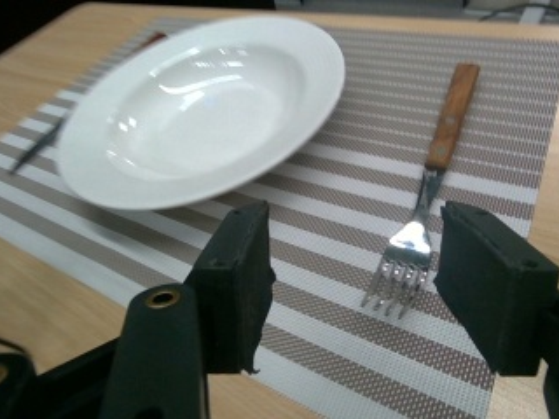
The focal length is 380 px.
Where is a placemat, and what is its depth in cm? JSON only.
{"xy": [362, 364], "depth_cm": 16.8}
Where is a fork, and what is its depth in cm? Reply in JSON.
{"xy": [400, 273], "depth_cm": 18.7}
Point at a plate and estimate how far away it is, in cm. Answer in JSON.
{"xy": [198, 116], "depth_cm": 29.9}
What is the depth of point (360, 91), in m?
0.286
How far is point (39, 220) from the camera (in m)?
0.270
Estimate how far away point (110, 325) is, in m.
0.206
